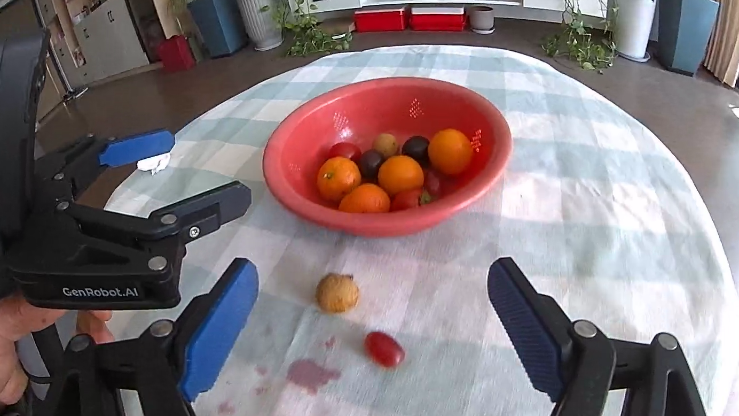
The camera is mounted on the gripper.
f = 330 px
**If the robot turned its wrist camera as little as possible so that the checked cloth located at (611, 208) just slipped out of view, would it turn right or left?**
left

**If the two vertical halves of the frame changed places, would the part of the checked cloth located at (611, 208) be found to the left of the centre line?**
yes

